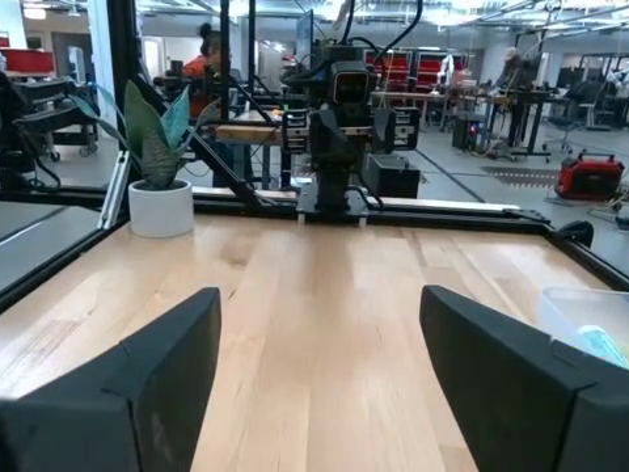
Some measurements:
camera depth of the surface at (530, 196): 3.8 meters
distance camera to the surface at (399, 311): 0.5 meters
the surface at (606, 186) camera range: 4.0 meters
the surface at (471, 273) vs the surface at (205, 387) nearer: the surface at (205, 387)
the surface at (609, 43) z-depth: 4.4 meters
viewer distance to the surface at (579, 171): 3.9 meters
